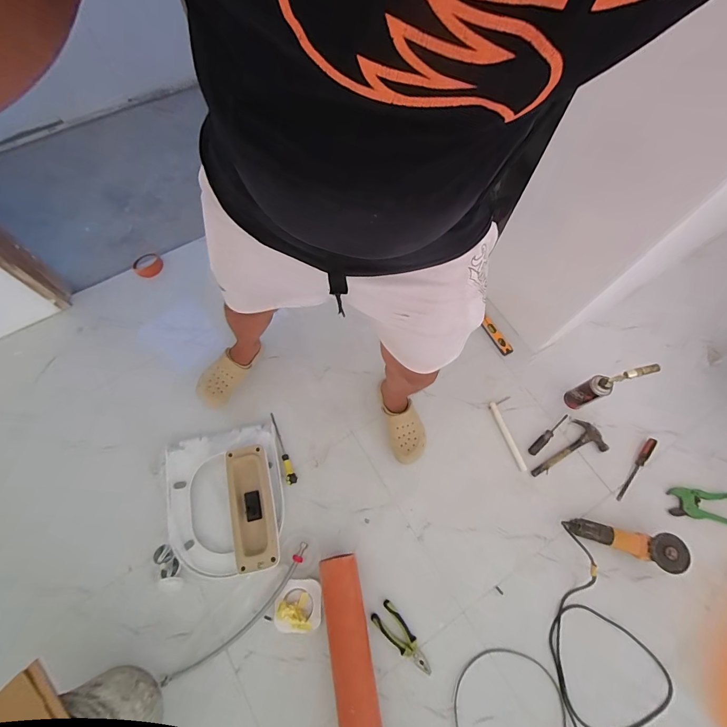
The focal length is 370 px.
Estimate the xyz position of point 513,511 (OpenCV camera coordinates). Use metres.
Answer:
(0.434, 0.430, 1.078)

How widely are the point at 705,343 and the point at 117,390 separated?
2035 mm

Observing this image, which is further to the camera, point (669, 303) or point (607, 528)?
point (669, 303)

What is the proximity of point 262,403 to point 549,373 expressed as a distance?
0.965m

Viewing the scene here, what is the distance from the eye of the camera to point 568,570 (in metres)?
1.006

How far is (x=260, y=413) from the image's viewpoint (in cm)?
118.0

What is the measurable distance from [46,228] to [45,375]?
1.805 feet

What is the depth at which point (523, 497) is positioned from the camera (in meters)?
1.092

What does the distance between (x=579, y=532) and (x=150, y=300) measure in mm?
1611

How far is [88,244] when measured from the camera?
1.411m

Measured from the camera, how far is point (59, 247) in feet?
4.422

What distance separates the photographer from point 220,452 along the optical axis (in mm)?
1099

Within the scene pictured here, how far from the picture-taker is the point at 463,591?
99.8cm

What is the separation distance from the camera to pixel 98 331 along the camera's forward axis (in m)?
1.294

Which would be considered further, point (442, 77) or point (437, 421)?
point (437, 421)

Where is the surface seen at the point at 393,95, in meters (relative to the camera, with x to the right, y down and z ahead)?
(0.017, -0.150, 0.208)

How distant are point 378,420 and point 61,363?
3.469 feet

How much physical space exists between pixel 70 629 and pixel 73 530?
0.815 ft

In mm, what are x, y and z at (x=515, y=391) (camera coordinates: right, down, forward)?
(503, 93, 1232)

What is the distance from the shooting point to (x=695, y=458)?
3.788 feet

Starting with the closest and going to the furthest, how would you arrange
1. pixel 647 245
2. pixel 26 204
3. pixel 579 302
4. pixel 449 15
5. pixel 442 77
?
pixel 449 15 → pixel 442 77 → pixel 647 245 → pixel 579 302 → pixel 26 204

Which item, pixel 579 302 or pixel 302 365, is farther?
pixel 302 365

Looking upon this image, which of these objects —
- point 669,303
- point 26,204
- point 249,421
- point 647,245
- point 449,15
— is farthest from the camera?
point 669,303
